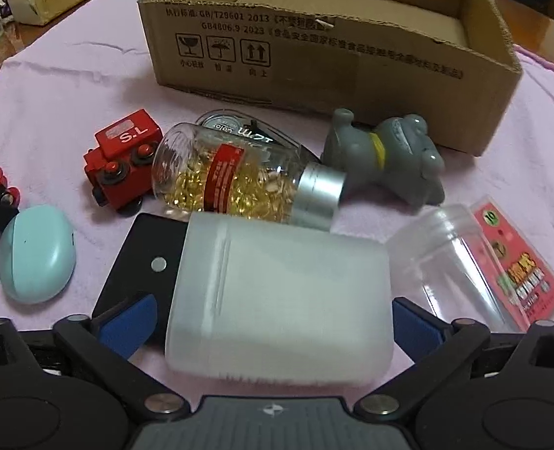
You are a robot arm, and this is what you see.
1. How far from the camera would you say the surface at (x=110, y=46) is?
About 29.7cm
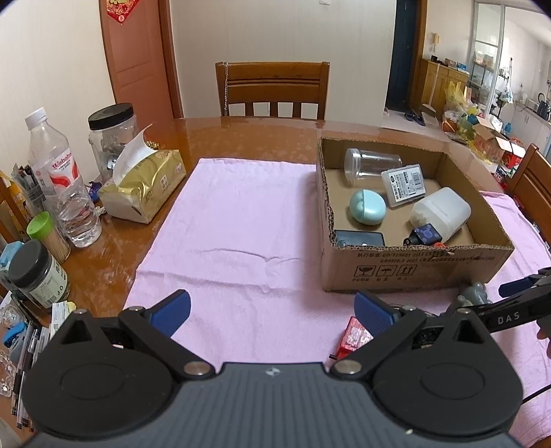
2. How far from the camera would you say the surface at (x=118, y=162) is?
About 29.7cm
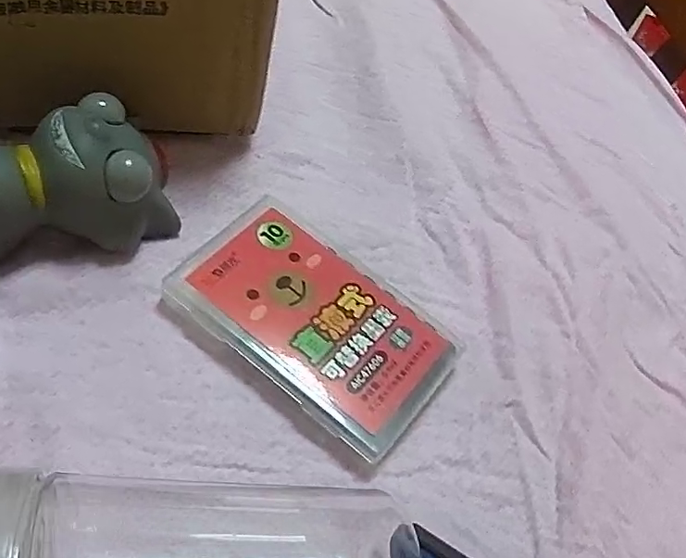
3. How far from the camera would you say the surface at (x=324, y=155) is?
About 26.8cm
